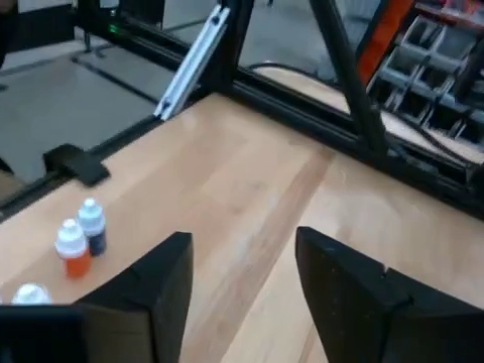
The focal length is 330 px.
To grab the small white-capped bottle at column 90, row 212, do I steer left or right?

Left.

Check whether the white cap at column 73, row 241 sits less than 7.6 cm away from the jaw tips. Write 1 for yes and 0 for no.

0

If I'm looking through this camera, how far away is the small white-capped bottle at column 90, row 212 in centimetres? Roughly is fine.

21 cm.

